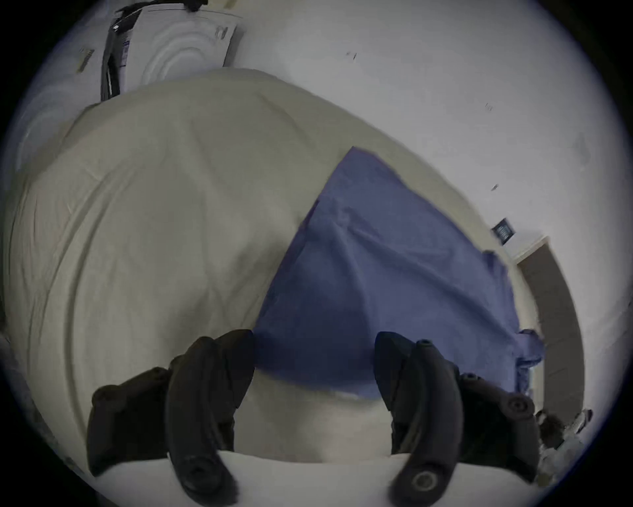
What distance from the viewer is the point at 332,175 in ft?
0.753

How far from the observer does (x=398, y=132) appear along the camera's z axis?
2.299 feet

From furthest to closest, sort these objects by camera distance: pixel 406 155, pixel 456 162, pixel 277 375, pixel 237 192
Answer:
pixel 456 162 → pixel 406 155 → pixel 237 192 → pixel 277 375

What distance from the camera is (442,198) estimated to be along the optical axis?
45.1 centimetres

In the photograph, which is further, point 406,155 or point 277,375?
point 406,155

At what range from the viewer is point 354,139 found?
372 mm

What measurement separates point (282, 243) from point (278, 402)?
0.114 meters

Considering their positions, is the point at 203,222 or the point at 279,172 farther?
the point at 279,172

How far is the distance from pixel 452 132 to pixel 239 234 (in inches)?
39.21

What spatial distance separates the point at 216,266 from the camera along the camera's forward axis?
0.377 feet

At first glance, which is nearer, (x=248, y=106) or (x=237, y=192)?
(x=237, y=192)

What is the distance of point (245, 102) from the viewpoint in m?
0.283

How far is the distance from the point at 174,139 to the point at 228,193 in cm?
13.1

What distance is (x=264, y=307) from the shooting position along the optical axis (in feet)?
0.382

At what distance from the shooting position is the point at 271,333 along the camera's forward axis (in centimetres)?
10.7

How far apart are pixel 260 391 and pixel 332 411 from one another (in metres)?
0.048

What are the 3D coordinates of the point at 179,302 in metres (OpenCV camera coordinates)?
(-0.085, 0.030, 0.094)

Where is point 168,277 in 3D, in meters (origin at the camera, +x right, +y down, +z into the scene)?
(-0.097, 0.015, 0.097)

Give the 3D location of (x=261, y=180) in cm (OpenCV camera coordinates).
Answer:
(-5.6, -7.5, 17.4)

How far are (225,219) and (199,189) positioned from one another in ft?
0.142

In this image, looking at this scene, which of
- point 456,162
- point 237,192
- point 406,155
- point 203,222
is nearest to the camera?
point 203,222

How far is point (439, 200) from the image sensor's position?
0.419 m

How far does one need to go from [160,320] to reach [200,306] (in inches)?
1.15
